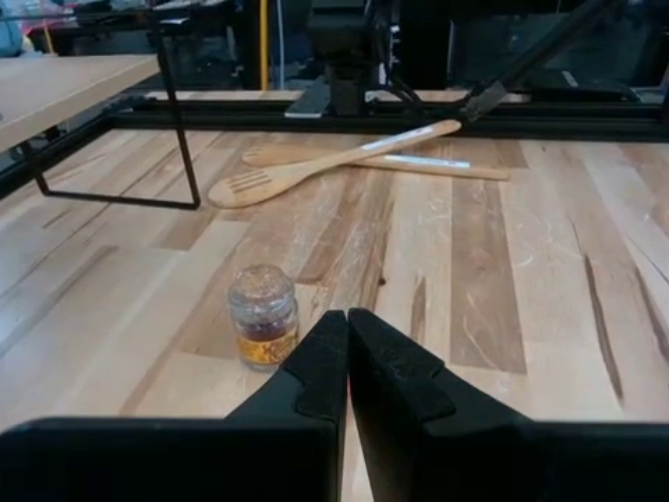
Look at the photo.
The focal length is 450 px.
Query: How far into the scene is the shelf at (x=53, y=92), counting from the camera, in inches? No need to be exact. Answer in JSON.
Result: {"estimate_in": 11}
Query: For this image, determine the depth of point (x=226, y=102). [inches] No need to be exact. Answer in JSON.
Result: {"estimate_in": 27}
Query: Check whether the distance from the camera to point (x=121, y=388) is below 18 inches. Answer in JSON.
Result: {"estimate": true}
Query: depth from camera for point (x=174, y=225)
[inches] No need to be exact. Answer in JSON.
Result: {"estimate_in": 17}
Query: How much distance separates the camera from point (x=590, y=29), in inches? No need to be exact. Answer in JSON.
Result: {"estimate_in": 19}
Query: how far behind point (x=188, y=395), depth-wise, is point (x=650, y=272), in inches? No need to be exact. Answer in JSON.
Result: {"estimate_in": 3}
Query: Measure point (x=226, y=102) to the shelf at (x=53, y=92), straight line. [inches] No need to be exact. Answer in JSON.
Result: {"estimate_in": 16}
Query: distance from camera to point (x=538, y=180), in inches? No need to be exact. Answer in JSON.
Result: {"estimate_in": 19}
